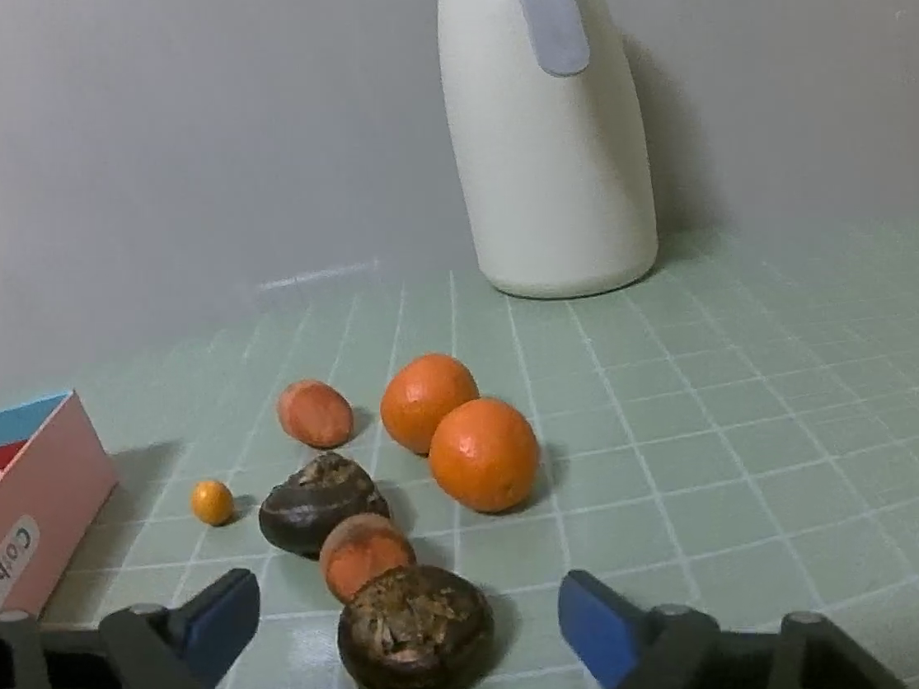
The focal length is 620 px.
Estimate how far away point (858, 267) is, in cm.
32.5
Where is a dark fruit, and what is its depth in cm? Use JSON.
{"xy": [418, 628], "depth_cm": 15.4}
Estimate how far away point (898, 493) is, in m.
0.167
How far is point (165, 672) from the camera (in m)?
0.073
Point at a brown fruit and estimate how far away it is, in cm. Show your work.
Pixel: (363, 546)
Edge pixels: (322, 575), (399, 530)
Apparent span = sqrt((399 - 322)**2 + (575 - 530)**2) = 89 px
Real span ~ 2.7 cm
Depth = focal length * real span / apparent span = 620 * 2.7 / 89 = 18.8 cm
